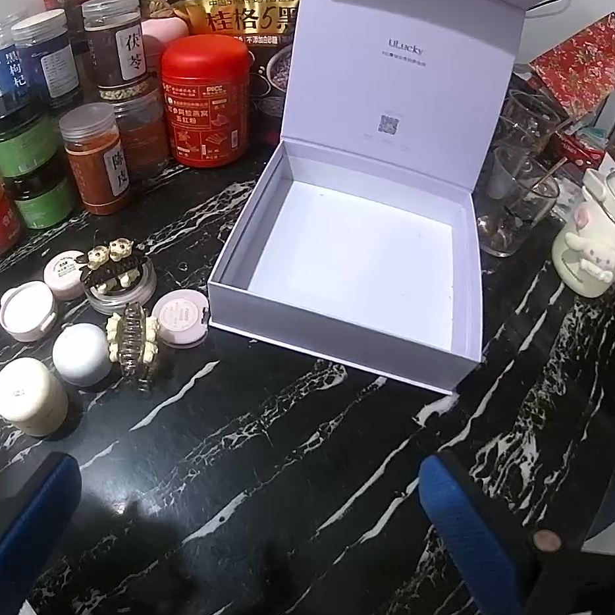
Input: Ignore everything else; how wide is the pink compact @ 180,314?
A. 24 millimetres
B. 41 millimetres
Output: B. 41 millimetres
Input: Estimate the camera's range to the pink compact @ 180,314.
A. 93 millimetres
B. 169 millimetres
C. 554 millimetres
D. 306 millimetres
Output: D. 306 millimetres
